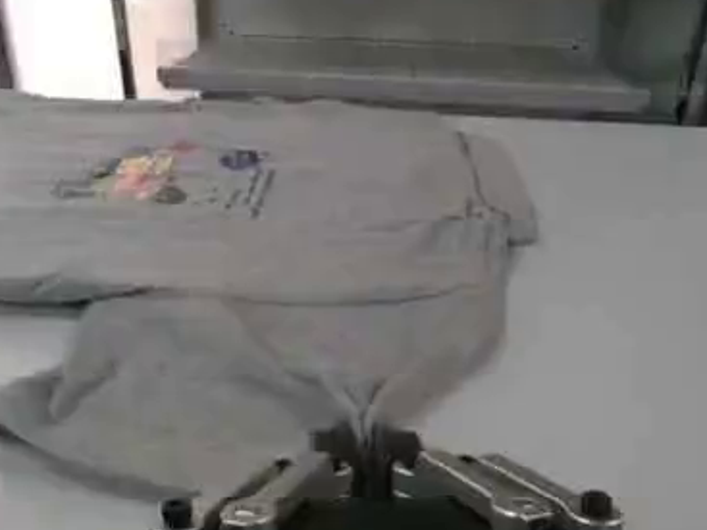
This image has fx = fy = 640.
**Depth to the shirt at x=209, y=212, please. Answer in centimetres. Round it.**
Roughly 42 cm.

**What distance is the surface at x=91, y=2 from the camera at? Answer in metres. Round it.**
Roughly 1.76 m.

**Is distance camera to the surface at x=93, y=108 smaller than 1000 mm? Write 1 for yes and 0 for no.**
1

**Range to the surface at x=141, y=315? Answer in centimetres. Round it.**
Roughly 29 cm.

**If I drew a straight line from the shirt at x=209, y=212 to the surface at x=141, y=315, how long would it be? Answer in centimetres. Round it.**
Roughly 14 cm.

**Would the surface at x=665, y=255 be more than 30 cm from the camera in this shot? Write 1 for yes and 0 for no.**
1

